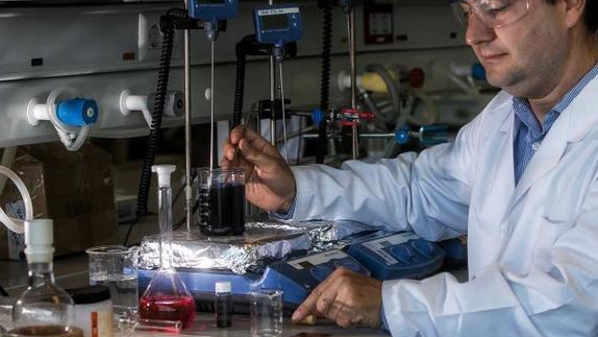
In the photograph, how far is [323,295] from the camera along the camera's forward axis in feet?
6.00

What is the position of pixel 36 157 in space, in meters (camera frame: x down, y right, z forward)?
(-0.02, -0.51, 2.49)

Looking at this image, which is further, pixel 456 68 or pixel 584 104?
pixel 456 68

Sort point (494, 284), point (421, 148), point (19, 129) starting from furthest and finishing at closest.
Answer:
point (421, 148)
point (19, 129)
point (494, 284)

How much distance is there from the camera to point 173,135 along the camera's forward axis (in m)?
5.27

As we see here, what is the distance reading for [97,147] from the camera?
2.57m

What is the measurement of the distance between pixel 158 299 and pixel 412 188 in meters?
0.58

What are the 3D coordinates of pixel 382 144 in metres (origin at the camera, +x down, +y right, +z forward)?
(-0.06, 0.22, 3.31)

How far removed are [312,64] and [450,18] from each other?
0.61 metres

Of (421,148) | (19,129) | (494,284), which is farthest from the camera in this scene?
(421,148)

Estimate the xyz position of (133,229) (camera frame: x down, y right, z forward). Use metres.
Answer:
(0.13, -0.36, 2.75)

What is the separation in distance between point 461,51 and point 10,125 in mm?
1459

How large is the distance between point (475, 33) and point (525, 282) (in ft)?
1.28

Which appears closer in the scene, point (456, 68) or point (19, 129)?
point (19, 129)

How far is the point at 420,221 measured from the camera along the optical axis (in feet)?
7.53

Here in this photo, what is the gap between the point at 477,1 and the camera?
186 centimetres

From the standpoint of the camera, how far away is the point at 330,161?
2732 mm

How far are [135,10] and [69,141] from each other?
30 cm

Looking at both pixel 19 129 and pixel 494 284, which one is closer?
pixel 494 284

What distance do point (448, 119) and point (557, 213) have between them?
6.37 ft

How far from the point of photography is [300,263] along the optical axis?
6.47 feet

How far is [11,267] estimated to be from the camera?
2.42 m

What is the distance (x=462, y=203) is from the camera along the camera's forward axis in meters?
2.29
